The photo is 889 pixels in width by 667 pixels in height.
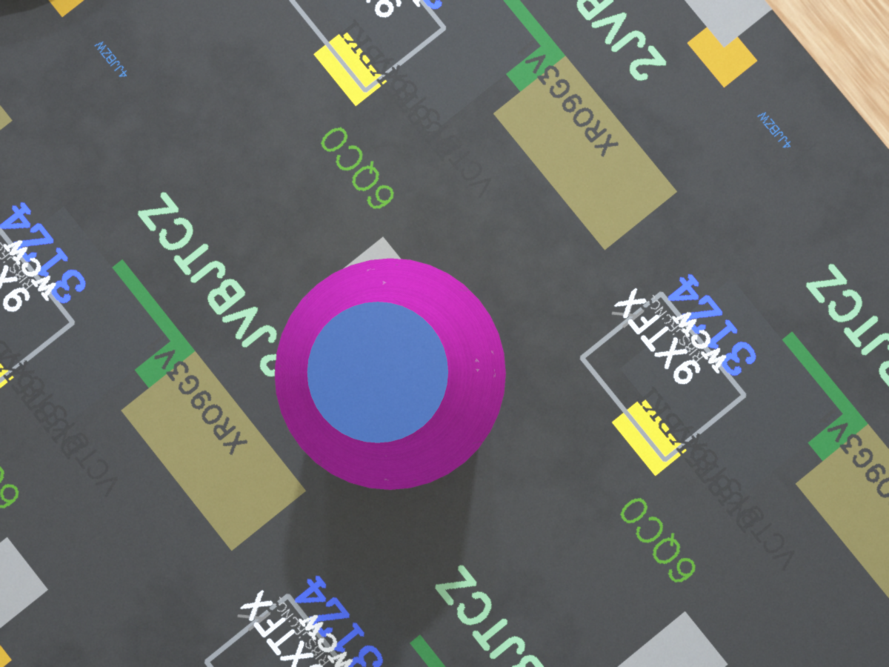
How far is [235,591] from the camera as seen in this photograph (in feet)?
1.192

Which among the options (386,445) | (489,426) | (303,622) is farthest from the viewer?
(303,622)

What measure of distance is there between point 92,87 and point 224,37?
0.174 feet

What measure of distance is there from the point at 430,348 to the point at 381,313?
13 mm

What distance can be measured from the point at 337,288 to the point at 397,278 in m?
0.015

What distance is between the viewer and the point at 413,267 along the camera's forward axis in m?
0.255

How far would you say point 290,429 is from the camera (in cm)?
25.6

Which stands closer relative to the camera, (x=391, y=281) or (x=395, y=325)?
(x=395, y=325)

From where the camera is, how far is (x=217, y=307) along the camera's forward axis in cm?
36.8

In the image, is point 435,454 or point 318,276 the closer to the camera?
point 435,454

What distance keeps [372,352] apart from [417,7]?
0.207 m

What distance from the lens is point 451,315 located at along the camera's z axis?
0.796 ft

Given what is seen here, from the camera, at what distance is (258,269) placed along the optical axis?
0.369m

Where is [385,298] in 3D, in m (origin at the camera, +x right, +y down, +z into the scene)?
(-0.014, -0.008, 0.236)

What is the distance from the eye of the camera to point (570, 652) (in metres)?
0.362

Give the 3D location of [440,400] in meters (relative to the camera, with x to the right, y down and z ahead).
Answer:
(-0.001, 0.014, 0.210)

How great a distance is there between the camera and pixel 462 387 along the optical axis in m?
0.237

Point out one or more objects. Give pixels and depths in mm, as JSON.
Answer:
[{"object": "bottle", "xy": [390, 373], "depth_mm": 210}]
